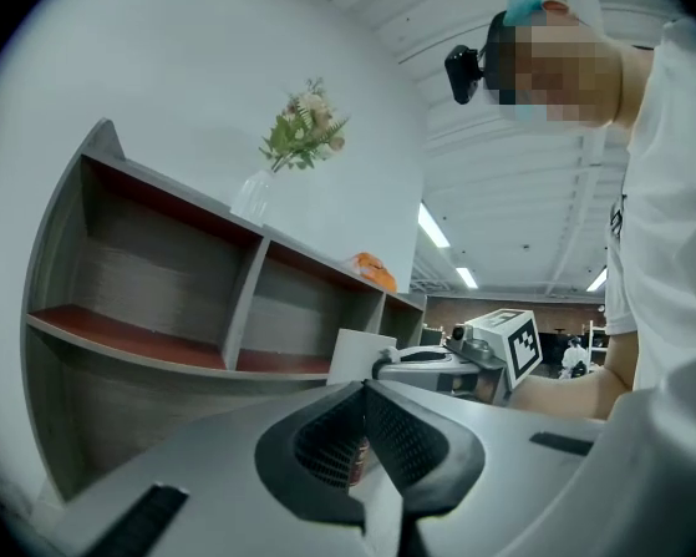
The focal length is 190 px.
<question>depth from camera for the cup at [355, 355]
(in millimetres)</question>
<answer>201 millimetres.</answer>
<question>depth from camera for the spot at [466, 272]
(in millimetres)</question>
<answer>3742 millimetres.</answer>
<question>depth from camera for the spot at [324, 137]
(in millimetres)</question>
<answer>318 millimetres.</answer>
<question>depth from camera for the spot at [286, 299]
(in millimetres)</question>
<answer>433 millimetres.</answer>
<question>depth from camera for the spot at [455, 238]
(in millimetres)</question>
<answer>2942 millimetres.</answer>
